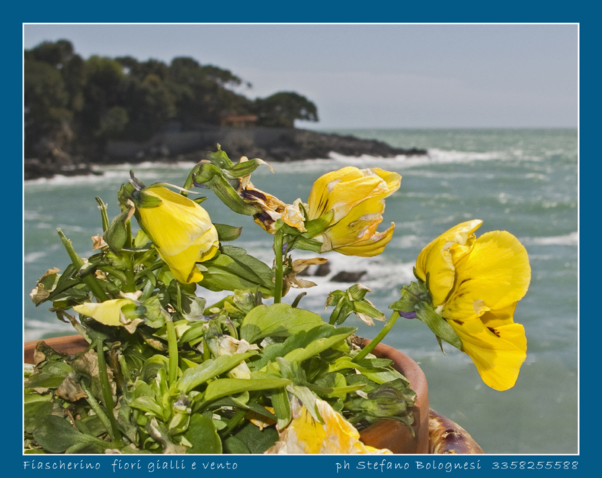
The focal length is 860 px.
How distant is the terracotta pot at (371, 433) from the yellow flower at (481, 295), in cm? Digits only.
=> 7.1
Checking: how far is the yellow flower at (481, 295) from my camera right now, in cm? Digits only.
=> 34.5
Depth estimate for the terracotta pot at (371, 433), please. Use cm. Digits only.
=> 34.7
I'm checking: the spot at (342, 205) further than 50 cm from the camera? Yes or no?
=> no
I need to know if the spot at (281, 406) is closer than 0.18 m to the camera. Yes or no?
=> no
